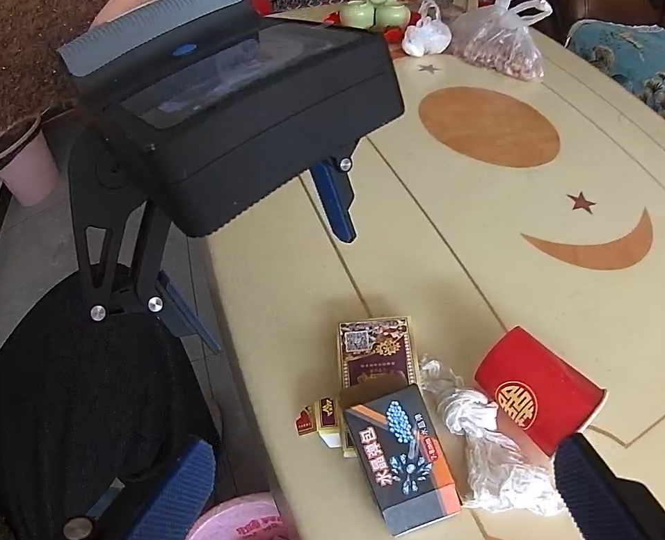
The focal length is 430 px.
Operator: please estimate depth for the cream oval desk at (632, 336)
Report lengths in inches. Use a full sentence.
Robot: Seen from the camera, the cream oval desk at (632, 336) lies at a depth of 12.6 in.
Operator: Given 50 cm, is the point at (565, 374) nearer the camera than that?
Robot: yes
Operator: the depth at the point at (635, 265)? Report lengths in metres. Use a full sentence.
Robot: The point at (635, 265) sits 0.372 m from the camera.
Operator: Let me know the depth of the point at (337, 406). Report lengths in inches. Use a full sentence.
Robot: The camera sees the point at (337, 406) at a depth of 11.4 in.
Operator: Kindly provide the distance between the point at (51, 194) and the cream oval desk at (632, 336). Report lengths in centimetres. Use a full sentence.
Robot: The distance from the point at (51, 194) to the cream oval desk at (632, 336) is 173.0 cm.
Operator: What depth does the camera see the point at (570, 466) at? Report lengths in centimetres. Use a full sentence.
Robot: The z-distance from the camera to the point at (570, 466) is 8.7 cm.
